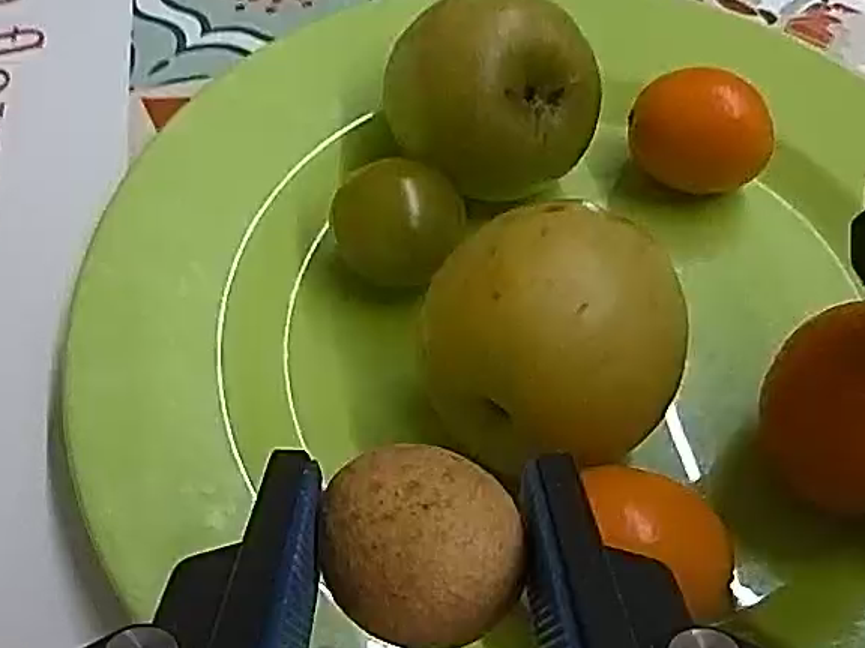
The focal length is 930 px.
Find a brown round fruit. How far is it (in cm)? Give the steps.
Location: (422, 543)
Edges: (320, 549), (524, 549)
Size in pixels = 524 − 320 = 204 px
Actual size ≈ 2.4 cm
Depth = focal length × actual size / size in pixels = 930 × 2.4 / 204 = 10.9 cm
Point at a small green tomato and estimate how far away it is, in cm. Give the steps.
Location: (398, 219)
Edges: (352, 276), (433, 170)
Size in pixels = √((433 − 352)² + (276 − 170)²) = 133 px
Actual size ≈ 2.8 cm
Depth = focal length × actual size / size in pixels = 930 × 2.8 / 133 = 19.6 cm
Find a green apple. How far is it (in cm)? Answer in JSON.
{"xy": [491, 89], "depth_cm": 19.0}
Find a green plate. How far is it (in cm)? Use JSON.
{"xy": [162, 308], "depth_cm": 18.4}
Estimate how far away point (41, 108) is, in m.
0.249
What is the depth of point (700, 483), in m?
0.175
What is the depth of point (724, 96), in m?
0.206
